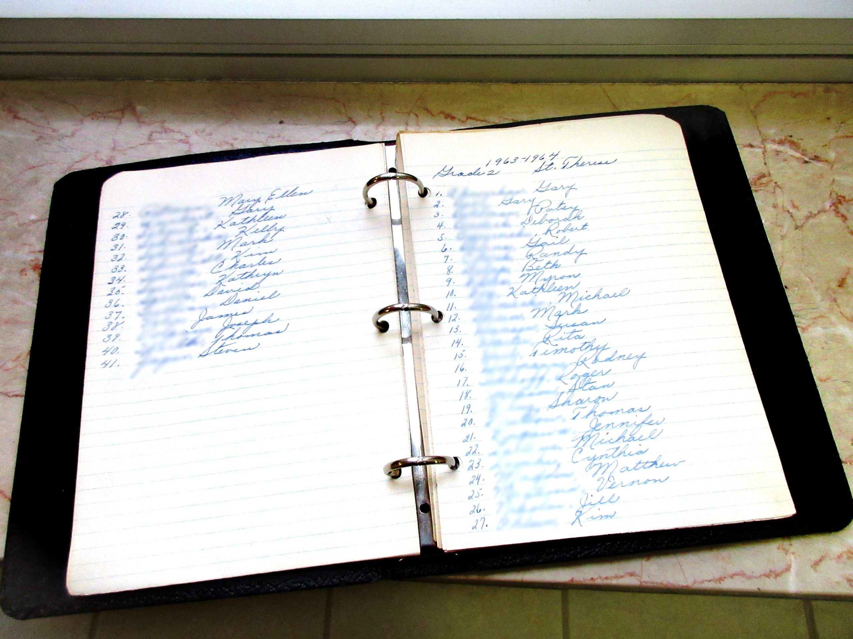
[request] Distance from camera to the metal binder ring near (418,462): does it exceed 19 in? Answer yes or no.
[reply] No
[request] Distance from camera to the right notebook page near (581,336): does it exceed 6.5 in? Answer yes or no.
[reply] Yes
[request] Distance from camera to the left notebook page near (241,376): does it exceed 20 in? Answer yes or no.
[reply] No
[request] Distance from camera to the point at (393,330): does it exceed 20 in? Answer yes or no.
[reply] No
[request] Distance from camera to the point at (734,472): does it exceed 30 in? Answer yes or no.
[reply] No
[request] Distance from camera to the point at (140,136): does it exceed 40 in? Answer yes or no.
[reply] No
